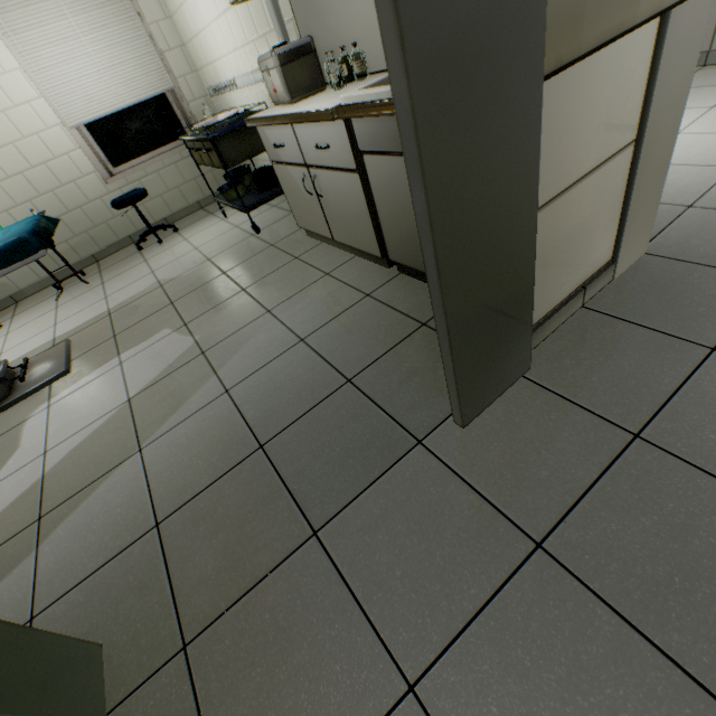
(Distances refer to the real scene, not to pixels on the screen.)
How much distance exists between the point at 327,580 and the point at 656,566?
91cm

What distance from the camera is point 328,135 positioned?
1.96 m

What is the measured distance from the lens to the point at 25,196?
401 centimetres

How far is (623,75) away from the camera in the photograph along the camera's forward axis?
1121 mm

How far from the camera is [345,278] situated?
246 cm

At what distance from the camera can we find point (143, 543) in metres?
1.42

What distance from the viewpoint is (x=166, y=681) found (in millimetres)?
1058

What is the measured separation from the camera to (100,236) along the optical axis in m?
4.54

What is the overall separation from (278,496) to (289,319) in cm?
120

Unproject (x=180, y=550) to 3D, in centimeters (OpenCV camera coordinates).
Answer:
(-67, 73, 135)

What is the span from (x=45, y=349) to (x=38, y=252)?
51.3 inches

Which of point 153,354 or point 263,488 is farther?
point 153,354

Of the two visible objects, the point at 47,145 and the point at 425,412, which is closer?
the point at 425,412

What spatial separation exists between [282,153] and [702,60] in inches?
159

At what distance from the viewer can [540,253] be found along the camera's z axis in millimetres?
1291

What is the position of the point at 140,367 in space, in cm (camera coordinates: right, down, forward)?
(-146, 6, 240)

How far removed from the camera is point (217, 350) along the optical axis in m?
2.27

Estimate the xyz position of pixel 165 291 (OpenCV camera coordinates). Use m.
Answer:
(-1.75, -0.60, 3.24)

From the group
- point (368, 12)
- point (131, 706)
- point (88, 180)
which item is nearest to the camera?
point (131, 706)

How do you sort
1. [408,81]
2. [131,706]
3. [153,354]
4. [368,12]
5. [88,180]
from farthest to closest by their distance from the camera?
[88,180]
[153,354]
[368,12]
[131,706]
[408,81]

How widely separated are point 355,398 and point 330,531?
585 millimetres

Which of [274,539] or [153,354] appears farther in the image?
[153,354]

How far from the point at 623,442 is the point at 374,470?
2.75ft
